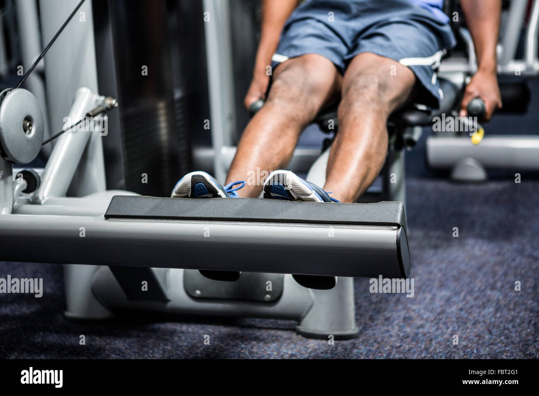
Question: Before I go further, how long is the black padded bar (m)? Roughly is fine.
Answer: Approx. 0.6 m

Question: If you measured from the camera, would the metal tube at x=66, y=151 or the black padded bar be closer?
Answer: The black padded bar

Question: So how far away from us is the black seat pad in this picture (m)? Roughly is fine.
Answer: Approx. 2.4 m

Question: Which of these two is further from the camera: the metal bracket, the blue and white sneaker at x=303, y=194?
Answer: The metal bracket

